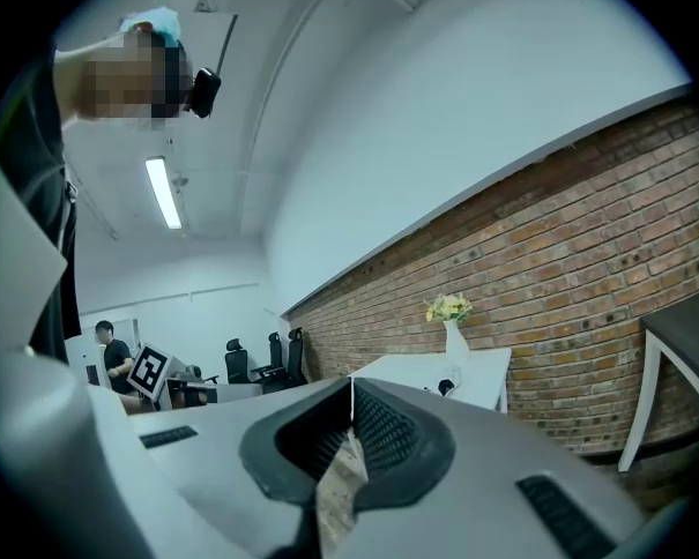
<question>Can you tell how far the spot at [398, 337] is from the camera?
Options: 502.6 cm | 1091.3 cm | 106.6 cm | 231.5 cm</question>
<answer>106.6 cm</answer>
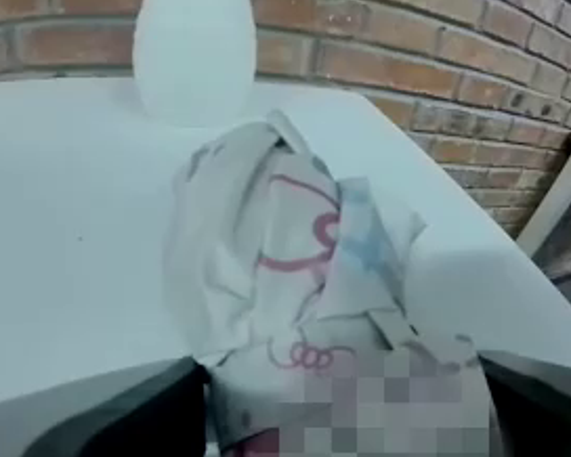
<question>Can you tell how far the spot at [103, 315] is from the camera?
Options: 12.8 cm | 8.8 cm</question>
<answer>12.8 cm</answer>
